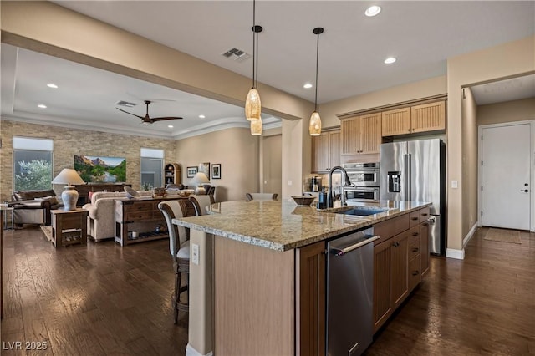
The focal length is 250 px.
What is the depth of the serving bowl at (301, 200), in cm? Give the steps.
Edges: (291, 197), (314, 197)
Real size: about 25.1 cm
Apparent size = 314 - 291 = 23 px
Distance = focal length * real size / apparent size = 250 * 25.1 / 23 = 272.8 cm
